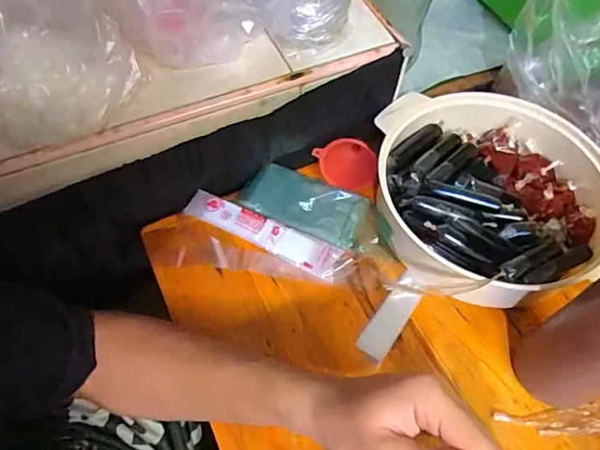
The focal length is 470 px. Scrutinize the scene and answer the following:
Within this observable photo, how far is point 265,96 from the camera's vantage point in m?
0.44

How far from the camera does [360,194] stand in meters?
0.53

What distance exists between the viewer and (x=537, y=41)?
553 mm

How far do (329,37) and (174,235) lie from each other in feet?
0.85

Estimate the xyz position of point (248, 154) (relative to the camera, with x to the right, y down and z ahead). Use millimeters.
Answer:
(-53, -73, 491)

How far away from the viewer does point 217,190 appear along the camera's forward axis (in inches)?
20.75

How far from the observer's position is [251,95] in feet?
1.44

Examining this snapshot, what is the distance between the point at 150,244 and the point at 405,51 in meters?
0.33

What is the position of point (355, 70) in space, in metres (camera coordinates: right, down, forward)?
(0.054, -0.148, 0.457)

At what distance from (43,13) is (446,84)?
0.44 meters

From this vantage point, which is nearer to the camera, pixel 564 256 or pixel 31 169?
pixel 31 169

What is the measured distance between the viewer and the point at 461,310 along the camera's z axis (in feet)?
1.53

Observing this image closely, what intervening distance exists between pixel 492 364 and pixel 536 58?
0.34m

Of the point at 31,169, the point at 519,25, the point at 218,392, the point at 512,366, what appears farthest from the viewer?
the point at 519,25

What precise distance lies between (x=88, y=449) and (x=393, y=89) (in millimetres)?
507

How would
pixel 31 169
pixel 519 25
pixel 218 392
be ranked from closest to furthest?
pixel 218 392
pixel 31 169
pixel 519 25

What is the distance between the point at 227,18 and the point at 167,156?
14.4 cm

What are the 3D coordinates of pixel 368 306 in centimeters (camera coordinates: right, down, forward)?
(6.8, 8.1, 46.9)

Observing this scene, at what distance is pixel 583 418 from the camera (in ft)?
1.38

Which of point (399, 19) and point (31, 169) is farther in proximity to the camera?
point (399, 19)

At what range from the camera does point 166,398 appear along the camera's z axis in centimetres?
36.1

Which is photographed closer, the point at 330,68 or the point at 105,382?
the point at 105,382

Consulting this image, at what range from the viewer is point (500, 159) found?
1.743 feet
